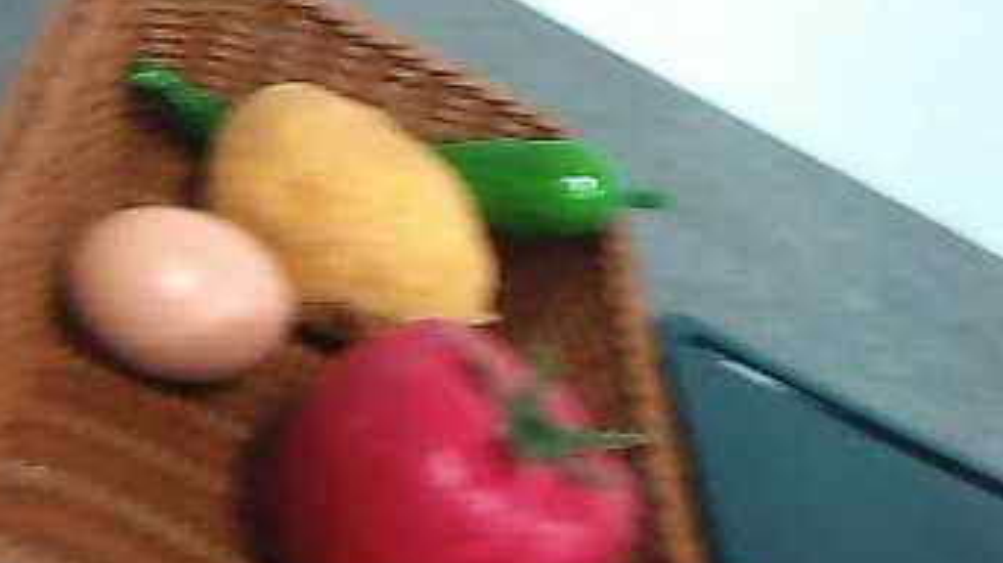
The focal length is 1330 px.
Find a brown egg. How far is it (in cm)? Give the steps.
Pixel: (174, 288)
Edges: (78, 243), (278, 342)
Apparent size = √((278 − 78)² + (342 − 243)²) = 223 px
Real size ≈ 5.8 cm
Depth = focal length × real size ÷ apparent size = 1330 × 5.8 ÷ 223 = 34.6 cm
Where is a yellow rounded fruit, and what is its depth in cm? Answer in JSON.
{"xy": [370, 221], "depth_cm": 36.4}
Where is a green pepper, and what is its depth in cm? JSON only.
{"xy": [532, 186], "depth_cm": 42.3}
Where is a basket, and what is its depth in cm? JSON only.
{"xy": [24, 494], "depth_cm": 30.4}
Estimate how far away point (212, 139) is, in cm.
41.5
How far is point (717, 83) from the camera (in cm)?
80.9
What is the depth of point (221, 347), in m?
0.340
